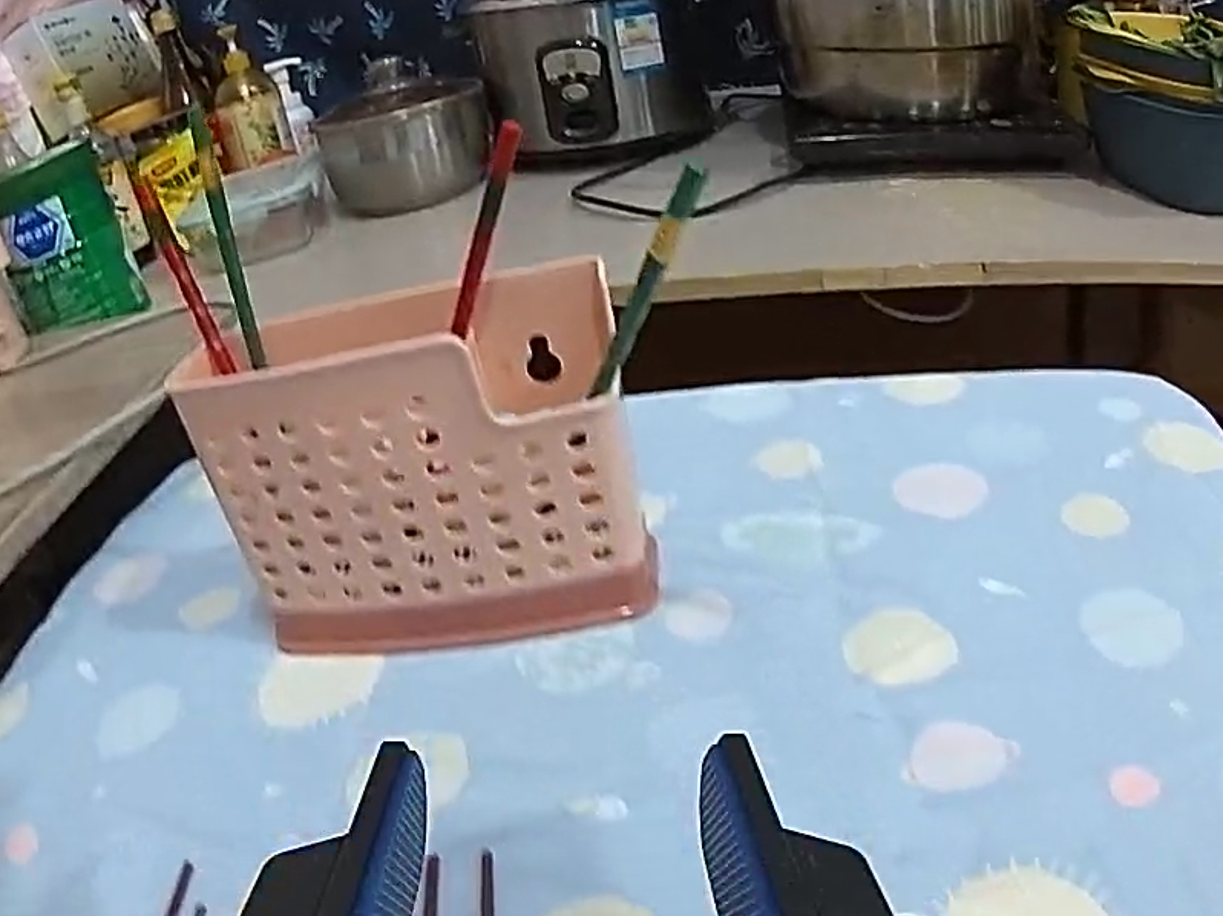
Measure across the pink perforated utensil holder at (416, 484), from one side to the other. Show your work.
Physical size ≈ 16.2 cm
Opposite edges: (379, 295), (447, 646)
Size in the image = √((447 - 379)² + (646 - 295)²) = 358 px
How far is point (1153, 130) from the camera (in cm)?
61.3
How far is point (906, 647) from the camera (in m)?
0.37
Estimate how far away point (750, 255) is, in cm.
67.0
